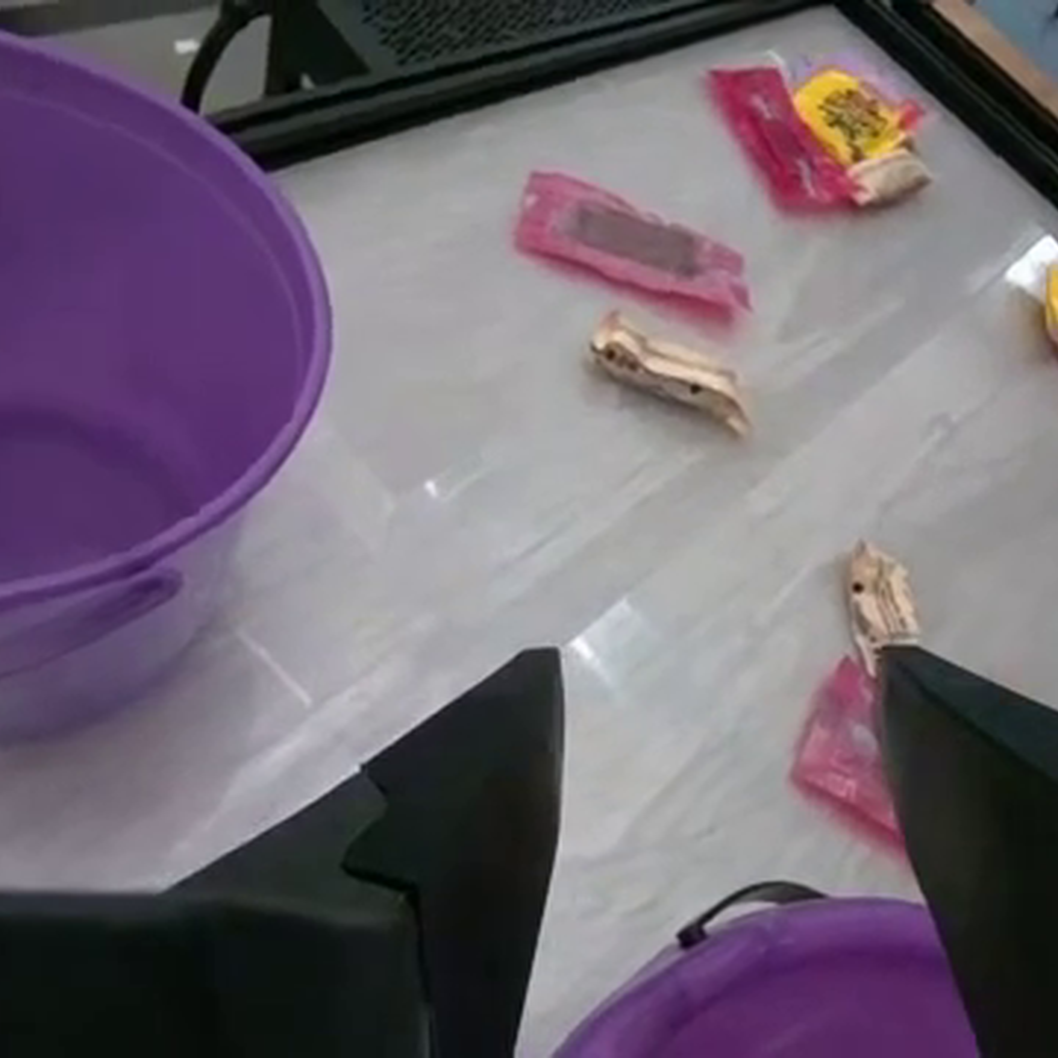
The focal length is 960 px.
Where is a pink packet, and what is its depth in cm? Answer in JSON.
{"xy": [586, 230], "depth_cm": 43.4}
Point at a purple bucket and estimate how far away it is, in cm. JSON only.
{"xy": [7, 365], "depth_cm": 27.1}
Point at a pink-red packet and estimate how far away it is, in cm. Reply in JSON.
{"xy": [809, 186], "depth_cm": 52.9}
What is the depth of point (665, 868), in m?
0.30
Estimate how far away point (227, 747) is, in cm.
26.7
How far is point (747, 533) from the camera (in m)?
0.38
